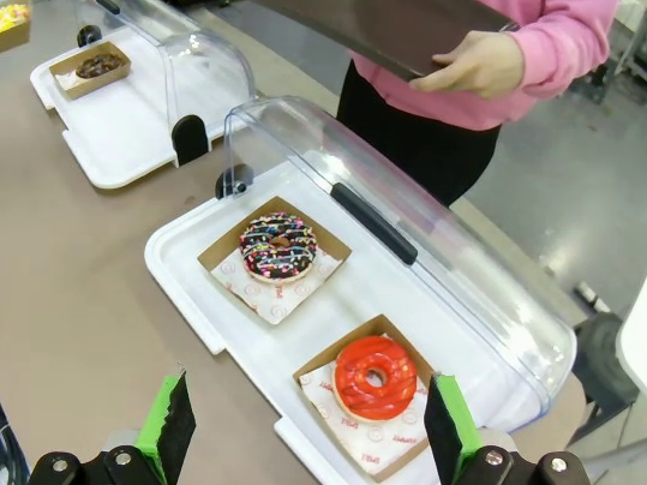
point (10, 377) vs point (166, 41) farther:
point (166, 41)
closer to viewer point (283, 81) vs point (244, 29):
point (283, 81)
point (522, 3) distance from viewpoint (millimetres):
486
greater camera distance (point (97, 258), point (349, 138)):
point (97, 258)
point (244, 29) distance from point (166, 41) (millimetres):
2345
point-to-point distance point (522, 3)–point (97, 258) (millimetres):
665
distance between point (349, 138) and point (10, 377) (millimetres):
484
